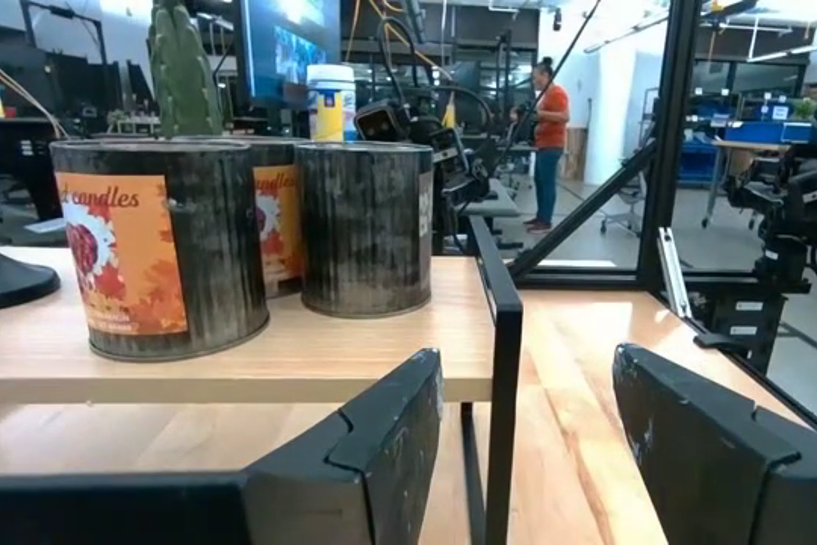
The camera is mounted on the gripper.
Left or right: where is the small black holder @ (23, 282) relative to the jaws?
Answer: left
how far do the fingers have to go forward to get to the small black holder @ (23, 282)
Answer: 5.9 inches
